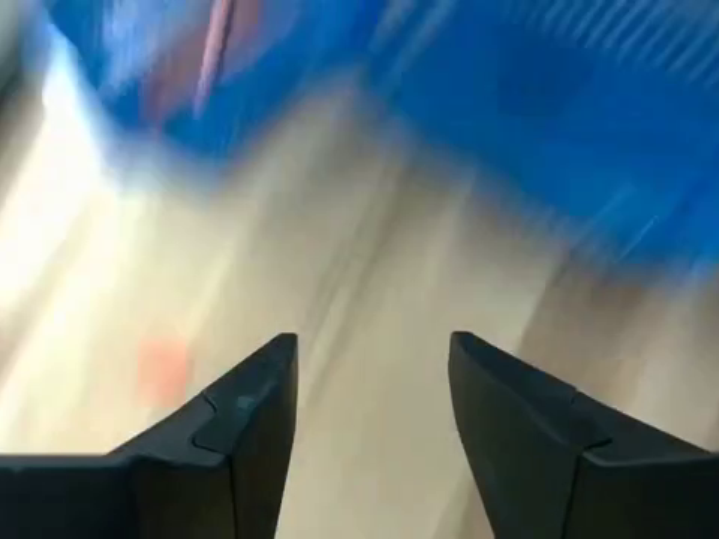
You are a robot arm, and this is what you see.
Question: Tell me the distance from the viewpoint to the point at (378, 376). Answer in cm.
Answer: 20.6 centimetres

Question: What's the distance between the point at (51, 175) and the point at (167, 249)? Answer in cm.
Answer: 9.2 centimetres

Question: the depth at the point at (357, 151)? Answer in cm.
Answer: 23.1 centimetres

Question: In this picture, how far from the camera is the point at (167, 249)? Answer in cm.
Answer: 23.9 centimetres

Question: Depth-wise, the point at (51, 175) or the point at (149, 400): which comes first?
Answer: the point at (149, 400)

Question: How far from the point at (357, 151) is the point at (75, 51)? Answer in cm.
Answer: 13.5 centimetres

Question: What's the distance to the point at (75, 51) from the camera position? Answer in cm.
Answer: 21.1 centimetres

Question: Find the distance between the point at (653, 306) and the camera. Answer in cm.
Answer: 19.2 centimetres

